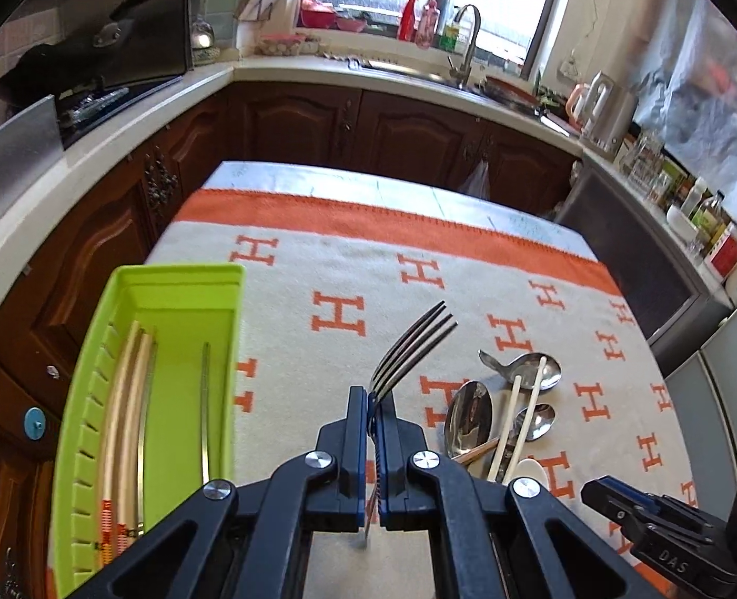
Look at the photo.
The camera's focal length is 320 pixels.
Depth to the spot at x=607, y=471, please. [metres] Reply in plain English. The estimated depth of the spot at x=607, y=471 from the camera is 0.214 metres.
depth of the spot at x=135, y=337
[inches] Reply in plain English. The spot at x=135, y=337 sits 8.4 inches from the camera.
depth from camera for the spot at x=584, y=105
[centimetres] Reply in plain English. The range from the camera to the spot at x=584, y=105 is 79.9 centimetres.
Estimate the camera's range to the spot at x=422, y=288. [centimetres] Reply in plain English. Measured from the camera, the spot at x=422, y=288 is 32.4 centimetres away.
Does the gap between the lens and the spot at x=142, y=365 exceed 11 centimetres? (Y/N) Y
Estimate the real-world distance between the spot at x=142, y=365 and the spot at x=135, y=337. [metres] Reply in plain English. The actual distance between the spot at x=142, y=365 and the spot at x=135, y=337 is close to 0.030 metres.
